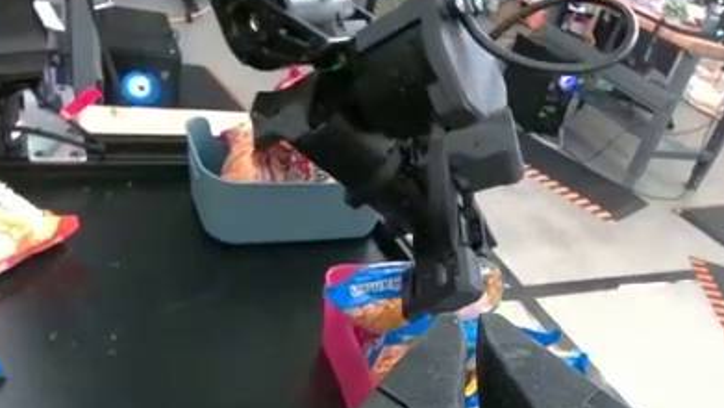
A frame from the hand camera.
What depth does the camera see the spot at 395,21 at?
33.4 centimeters
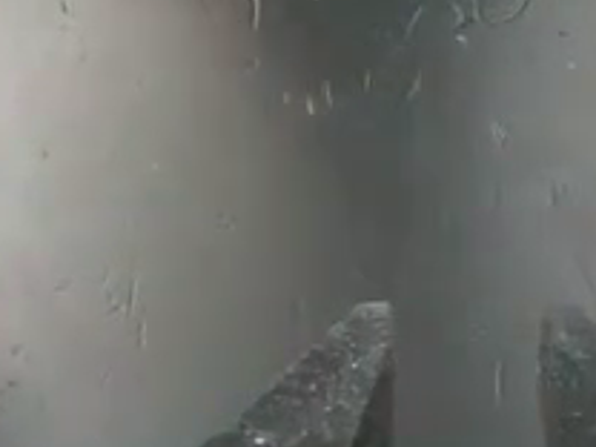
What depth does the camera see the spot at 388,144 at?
19.2 centimeters
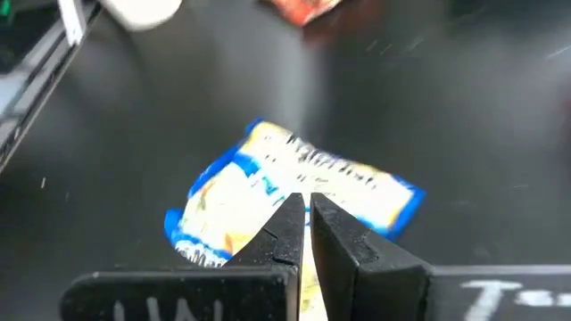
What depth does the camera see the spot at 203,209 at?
18.9 centimeters
